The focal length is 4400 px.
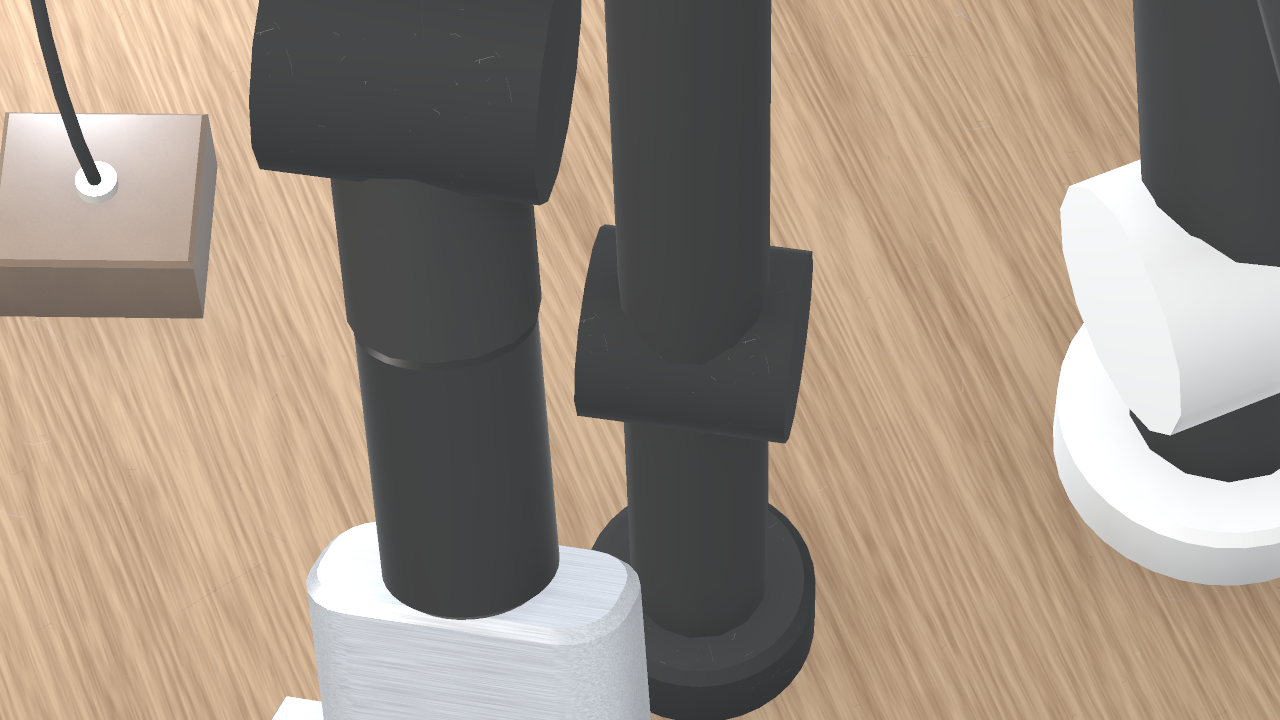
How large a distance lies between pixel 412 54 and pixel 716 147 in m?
0.28

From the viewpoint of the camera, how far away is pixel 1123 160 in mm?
1661

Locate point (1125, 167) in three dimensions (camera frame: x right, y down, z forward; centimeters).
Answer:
(16.3, -6.5, 148.1)

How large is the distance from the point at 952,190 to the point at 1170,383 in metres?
0.22

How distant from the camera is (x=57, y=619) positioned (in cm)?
156.7

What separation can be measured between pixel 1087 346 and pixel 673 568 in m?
0.19

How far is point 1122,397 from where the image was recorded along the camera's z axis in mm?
1512

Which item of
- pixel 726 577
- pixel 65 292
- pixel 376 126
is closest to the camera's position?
pixel 376 126

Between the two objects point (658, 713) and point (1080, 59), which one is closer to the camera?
point (658, 713)

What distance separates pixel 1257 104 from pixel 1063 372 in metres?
0.21

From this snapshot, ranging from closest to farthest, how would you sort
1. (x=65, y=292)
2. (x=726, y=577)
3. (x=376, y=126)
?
(x=376, y=126) → (x=726, y=577) → (x=65, y=292)

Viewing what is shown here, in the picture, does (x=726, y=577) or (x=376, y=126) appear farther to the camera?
(x=726, y=577)

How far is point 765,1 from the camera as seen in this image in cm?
122.9

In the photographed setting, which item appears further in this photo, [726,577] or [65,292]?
[65,292]

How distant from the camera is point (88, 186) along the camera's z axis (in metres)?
1.61

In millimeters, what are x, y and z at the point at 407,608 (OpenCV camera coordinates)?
(-58, 62, 1101)

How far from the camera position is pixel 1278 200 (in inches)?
56.01

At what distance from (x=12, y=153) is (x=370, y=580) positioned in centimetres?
55.8

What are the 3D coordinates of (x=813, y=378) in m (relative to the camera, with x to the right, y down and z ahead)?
(0.064, 0.007, 1.614)

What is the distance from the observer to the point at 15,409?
161.4 cm

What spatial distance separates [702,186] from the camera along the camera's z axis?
1280mm

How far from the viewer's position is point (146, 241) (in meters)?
1.61

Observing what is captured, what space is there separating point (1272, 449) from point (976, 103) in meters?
0.21
